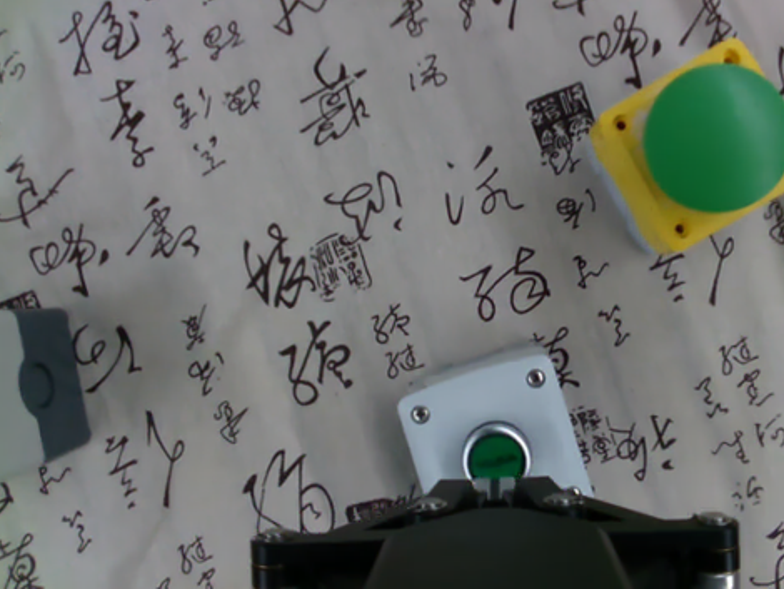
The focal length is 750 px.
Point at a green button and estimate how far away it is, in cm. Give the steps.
Position in the image: (718, 135)
Edge pixels: (685, 72), (750, 202)
Span in the image = sqrt((750 - 685)^2 + (202 - 72)^2) = 145 px
Physical span: about 5.8 cm
Distance from the camera = focal length * physical span / span in the image = 750 * 5.8 / 145 = 30.0 cm
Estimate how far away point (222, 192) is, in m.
0.39
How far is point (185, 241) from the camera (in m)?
0.39
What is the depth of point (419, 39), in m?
0.38
